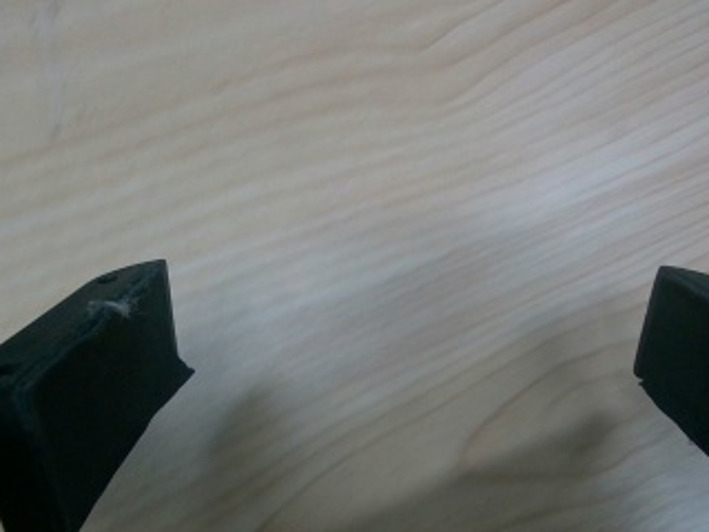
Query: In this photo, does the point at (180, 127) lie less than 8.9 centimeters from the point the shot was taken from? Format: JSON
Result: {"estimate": false}
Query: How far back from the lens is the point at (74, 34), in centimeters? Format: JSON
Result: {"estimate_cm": 18.1}
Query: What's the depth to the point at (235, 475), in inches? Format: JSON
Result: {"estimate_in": 4.1}
